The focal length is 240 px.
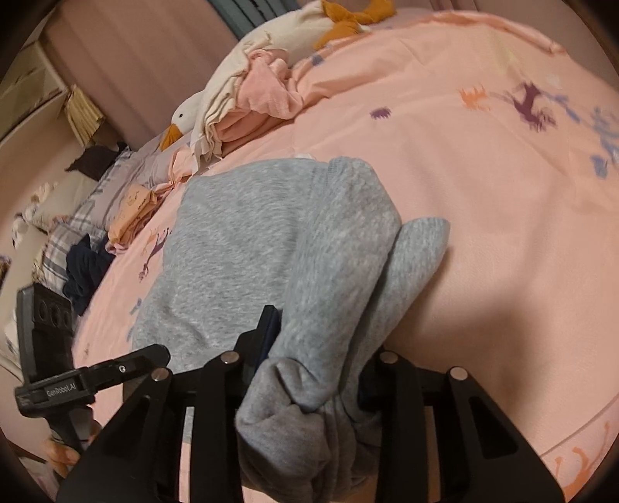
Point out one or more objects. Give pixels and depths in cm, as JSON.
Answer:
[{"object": "white goose plush", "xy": [186, 114], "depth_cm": 67.0}]

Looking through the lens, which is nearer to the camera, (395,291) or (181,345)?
(395,291)

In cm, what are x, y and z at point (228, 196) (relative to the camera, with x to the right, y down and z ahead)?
(-6.0, -4.2, 16.4)

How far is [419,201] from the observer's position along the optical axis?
0.15m

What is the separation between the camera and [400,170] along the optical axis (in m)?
0.17

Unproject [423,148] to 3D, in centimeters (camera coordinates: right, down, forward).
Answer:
(9.8, -9.1, 17.5)

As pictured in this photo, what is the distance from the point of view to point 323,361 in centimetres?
7.3

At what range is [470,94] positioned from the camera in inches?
7.45

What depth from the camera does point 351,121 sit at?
0.26 metres

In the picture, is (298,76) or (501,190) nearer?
(501,190)

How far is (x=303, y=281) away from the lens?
0.09 m

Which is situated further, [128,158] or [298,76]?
[128,158]

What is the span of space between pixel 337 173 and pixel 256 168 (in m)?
0.09

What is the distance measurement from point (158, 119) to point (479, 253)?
168.2cm

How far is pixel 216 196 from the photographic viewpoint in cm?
17.3

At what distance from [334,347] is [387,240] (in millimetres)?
45

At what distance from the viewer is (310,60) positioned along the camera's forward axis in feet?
1.18

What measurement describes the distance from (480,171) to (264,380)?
0.18 meters
